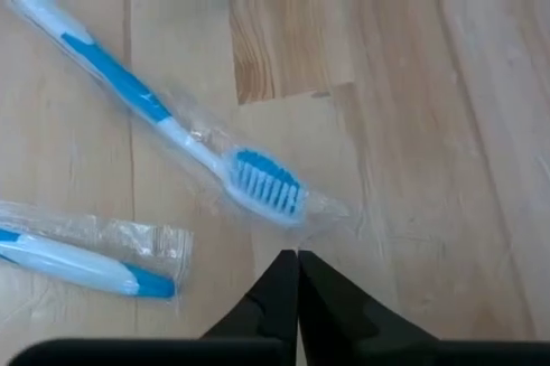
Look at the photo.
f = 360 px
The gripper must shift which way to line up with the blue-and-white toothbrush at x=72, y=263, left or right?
left

